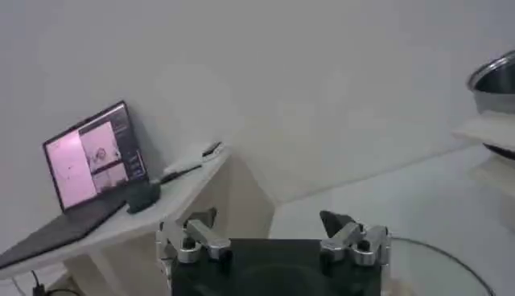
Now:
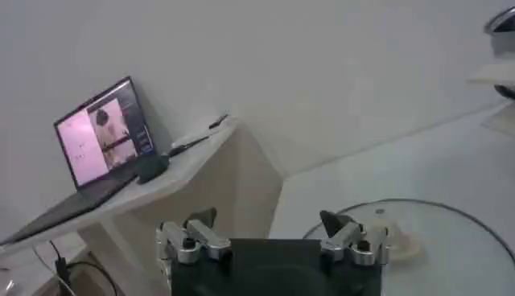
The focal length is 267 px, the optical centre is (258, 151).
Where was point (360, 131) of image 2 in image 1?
[351, 163]
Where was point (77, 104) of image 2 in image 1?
[69, 125]
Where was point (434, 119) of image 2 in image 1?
[422, 154]
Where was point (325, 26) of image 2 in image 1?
[318, 62]
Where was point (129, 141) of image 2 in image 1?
[121, 164]
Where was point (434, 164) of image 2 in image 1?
[422, 201]
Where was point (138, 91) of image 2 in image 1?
[131, 115]
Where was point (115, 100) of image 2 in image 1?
[108, 123]
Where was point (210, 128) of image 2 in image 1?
[203, 155]
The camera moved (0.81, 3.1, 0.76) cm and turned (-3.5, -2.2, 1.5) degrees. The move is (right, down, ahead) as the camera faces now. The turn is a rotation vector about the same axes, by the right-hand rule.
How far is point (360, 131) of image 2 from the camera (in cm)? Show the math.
In image 1: (351, 163)
Lens distortion: small
Without the rotation = (351, 163) rotated by (3.5, 2.2, -1.5) degrees = (363, 144)
Parallax in y = 144 - 131 = 13 px
Pixels from centre = 144 - 151 = -7 px
Depth = (focal length × move down - pixels from centre × move ahead) / parallax = (267 × 3.1 - (-7) × 0.76) / 13 = (827.7 - (-5.32)) / 13 = 833.02 / 13 = 64.1 cm
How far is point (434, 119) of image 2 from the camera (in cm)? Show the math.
In image 1: (422, 154)
Lens distortion: small
Without the rotation = (422, 154) rotated by (3.5, 2.2, -1.5) degrees = (437, 133)
Parallax in y = 133 - 119 = 14 px
Pixels from centre = 133 - 151 = -18 px
Depth = (focal length × move down - pixels from centre × move ahead) / parallax = (267 × 3.1 - (-18) × 0.76) / 14 = (827.7 - (-13.68)) / 14 = 841.38 / 14 = 60.1 cm
